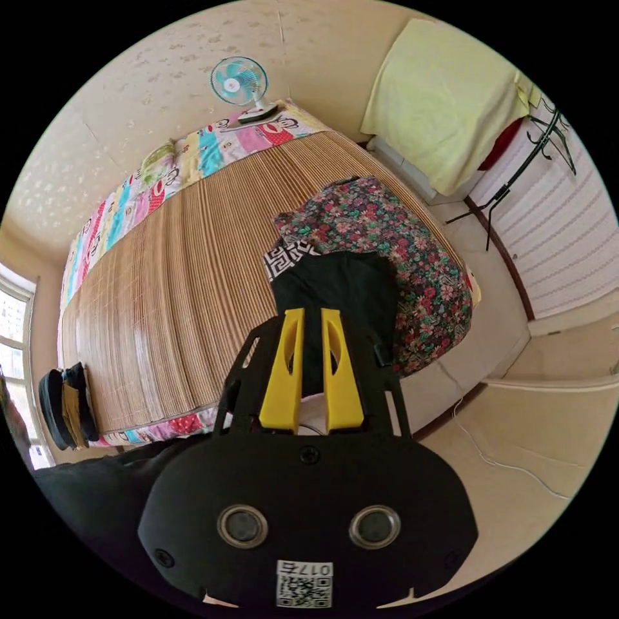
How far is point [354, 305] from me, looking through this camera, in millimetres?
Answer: 375 mm
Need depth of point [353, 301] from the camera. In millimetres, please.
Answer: 379 mm
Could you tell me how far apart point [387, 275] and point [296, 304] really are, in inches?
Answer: 8.6 in
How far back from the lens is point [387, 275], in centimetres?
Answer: 38.4 cm
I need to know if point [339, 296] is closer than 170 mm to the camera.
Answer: no
